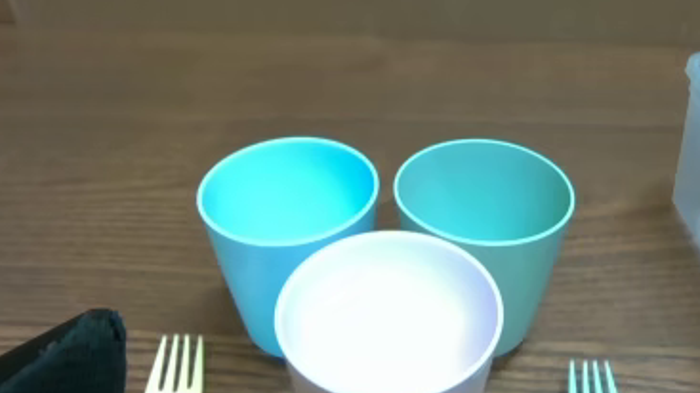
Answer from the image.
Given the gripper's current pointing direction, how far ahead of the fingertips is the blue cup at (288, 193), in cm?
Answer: Around 18.5 centimeters.
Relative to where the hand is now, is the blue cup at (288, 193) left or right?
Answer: Left.
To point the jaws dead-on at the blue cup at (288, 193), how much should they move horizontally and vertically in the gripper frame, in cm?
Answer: Left 7.0 centimeters and down 9.2 centimeters.
